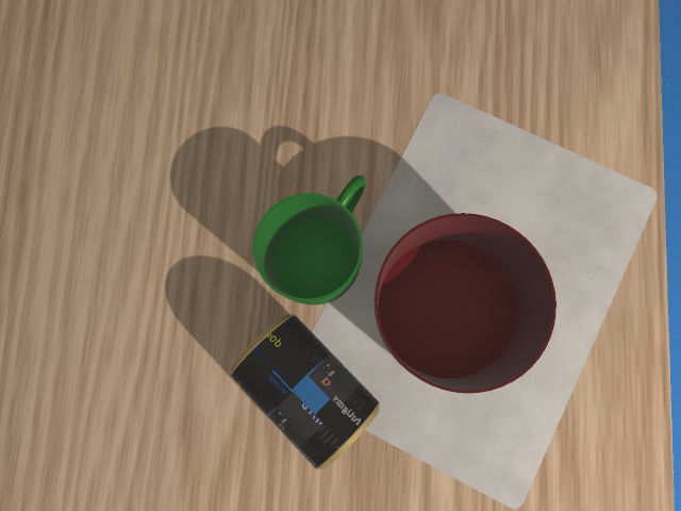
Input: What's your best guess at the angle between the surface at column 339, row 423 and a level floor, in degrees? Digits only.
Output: 10
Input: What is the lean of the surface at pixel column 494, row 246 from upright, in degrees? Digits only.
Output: 3
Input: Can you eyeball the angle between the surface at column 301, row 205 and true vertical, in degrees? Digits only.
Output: 1
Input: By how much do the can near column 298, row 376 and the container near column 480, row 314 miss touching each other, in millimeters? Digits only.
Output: 34
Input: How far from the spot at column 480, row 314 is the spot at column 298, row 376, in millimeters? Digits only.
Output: 180
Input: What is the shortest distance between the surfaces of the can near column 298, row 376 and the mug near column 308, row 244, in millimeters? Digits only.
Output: 11
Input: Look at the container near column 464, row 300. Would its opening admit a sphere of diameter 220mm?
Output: no
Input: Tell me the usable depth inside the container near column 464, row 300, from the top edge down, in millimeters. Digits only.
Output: 83
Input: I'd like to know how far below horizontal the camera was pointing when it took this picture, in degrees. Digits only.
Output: 80
